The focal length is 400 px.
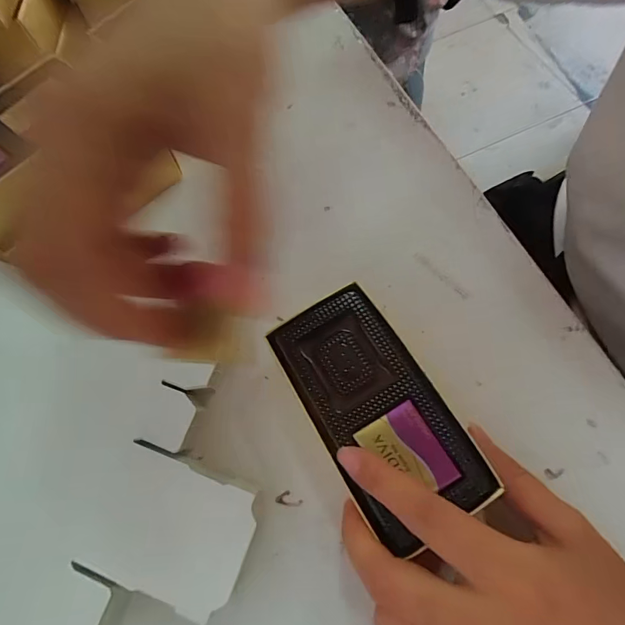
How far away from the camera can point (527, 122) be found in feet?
3.856

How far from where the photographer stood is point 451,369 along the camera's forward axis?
0.219m

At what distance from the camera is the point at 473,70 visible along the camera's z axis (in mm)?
1250

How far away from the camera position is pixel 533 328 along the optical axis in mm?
223

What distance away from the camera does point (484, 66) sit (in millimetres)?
1250

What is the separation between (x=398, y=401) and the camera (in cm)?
18.6

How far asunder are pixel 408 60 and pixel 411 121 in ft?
1.774

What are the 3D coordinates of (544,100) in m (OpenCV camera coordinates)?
(0.674, -0.616, 1.167)

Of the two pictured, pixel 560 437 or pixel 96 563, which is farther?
pixel 560 437

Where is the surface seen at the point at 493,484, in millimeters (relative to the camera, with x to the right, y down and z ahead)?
(76, 72, 169)

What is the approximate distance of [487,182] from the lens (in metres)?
1.142

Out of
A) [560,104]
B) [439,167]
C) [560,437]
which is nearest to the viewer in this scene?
[560,437]

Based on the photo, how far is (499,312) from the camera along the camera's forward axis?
0.228 meters

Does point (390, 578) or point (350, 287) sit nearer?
point (390, 578)

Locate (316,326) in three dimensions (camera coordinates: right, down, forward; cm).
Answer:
(0.2, 0.7, 20.1)

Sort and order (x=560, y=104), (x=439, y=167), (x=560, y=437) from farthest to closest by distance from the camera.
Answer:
(x=560, y=104)
(x=439, y=167)
(x=560, y=437)

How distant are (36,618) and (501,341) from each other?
25.4 cm

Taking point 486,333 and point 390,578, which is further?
point 486,333

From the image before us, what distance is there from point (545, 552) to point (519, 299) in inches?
5.11

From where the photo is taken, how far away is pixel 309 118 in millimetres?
283

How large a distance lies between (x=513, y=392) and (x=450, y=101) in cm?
125.3

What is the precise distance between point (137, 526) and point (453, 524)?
0.137m

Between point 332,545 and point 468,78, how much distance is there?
1425 mm
